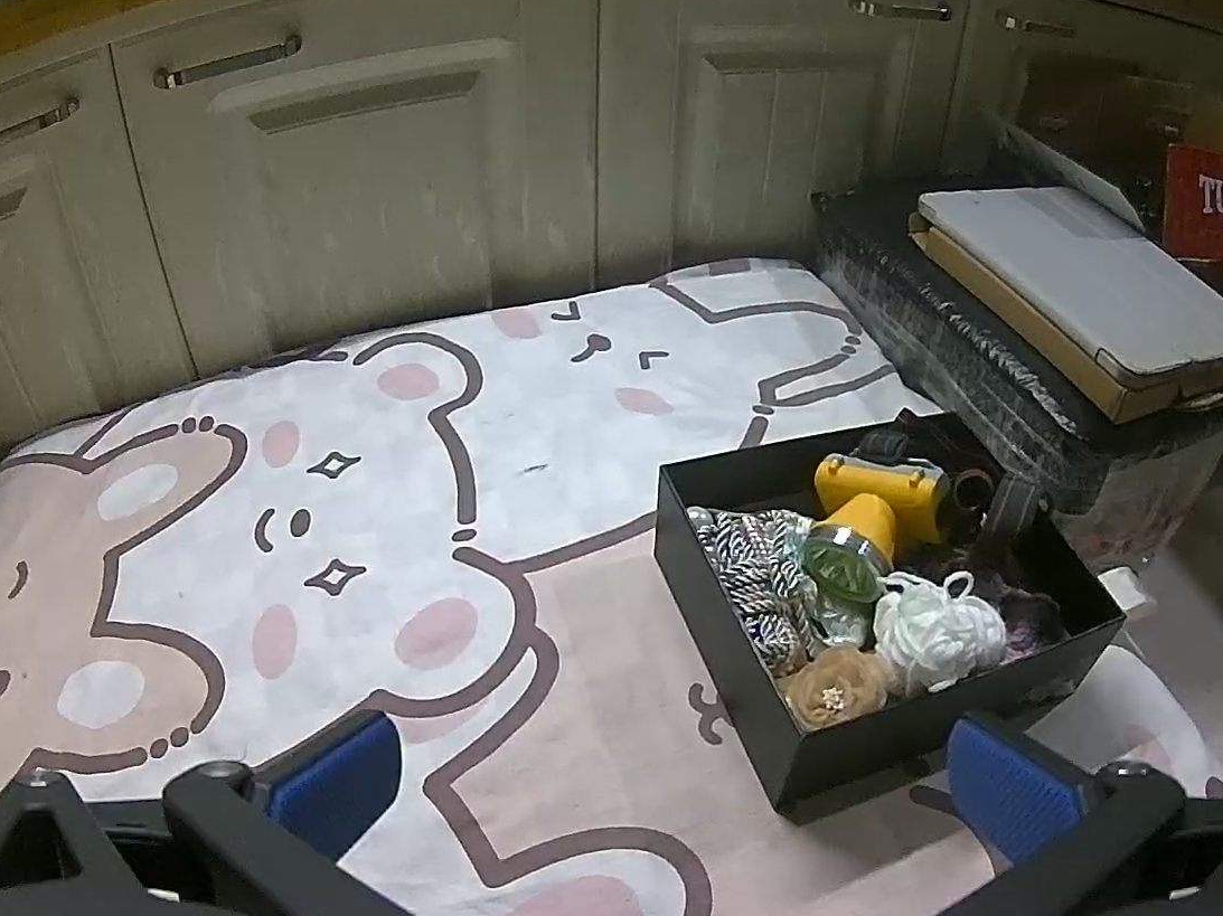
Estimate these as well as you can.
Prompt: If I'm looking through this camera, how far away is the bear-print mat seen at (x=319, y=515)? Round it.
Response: Depth: 50 cm.

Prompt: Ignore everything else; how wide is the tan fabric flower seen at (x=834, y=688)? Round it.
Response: Just about 5 cm.

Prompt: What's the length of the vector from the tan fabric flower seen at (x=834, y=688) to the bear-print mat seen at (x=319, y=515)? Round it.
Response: It comes to 33 cm.

